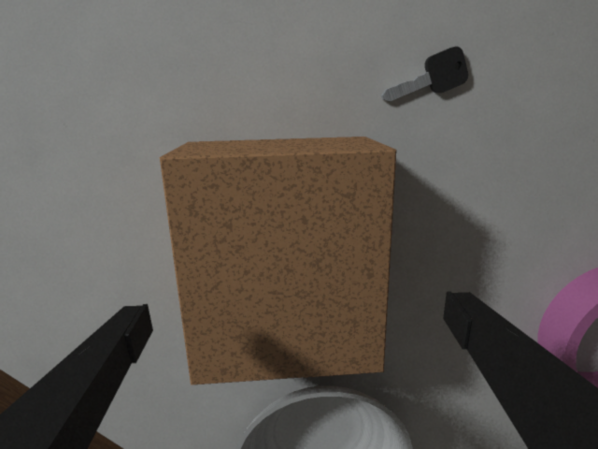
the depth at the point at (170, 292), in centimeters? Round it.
23 centimeters
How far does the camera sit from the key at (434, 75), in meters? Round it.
0.20 meters
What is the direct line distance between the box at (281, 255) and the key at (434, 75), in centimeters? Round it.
12 centimeters
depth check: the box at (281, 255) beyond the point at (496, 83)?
no
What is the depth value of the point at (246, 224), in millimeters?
159 millimeters
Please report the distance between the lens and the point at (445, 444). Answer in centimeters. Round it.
28 centimeters
